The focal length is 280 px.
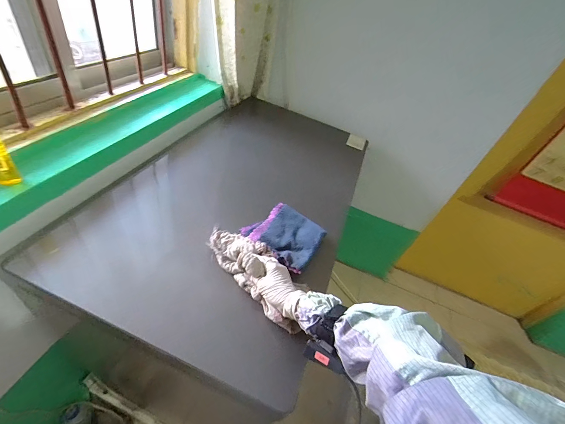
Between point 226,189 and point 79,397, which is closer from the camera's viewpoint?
point 79,397

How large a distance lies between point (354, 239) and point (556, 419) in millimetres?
1491

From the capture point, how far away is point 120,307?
3.600ft

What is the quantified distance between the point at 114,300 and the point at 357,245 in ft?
4.29

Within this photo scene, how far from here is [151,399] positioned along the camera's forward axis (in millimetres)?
1046

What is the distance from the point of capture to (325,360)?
0.45 metres

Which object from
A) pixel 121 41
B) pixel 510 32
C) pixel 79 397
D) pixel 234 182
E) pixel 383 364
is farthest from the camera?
pixel 234 182

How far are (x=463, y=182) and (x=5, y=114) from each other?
173.4 centimetres

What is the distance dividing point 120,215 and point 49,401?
25.17 inches

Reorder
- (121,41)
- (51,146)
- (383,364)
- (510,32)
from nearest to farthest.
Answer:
(383,364)
(510,32)
(51,146)
(121,41)

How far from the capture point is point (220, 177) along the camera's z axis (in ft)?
4.45

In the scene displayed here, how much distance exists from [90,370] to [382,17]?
160.5 cm

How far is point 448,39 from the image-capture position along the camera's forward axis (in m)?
0.77

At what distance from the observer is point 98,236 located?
39.36 inches

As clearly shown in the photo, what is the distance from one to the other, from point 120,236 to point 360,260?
134.3 centimetres

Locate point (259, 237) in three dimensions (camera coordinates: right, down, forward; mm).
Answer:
(-55, 61, 651)

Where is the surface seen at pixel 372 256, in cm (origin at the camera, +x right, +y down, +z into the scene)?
(56.7, 28.0, 174.0)

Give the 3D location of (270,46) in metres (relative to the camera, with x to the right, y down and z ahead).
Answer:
(-0.049, -0.695, 1.167)

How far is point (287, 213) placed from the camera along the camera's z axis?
0.72m

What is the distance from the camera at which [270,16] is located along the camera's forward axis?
1.08 meters

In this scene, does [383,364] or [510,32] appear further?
[510,32]

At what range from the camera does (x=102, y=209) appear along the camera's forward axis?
987 mm

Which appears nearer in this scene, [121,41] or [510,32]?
[510,32]
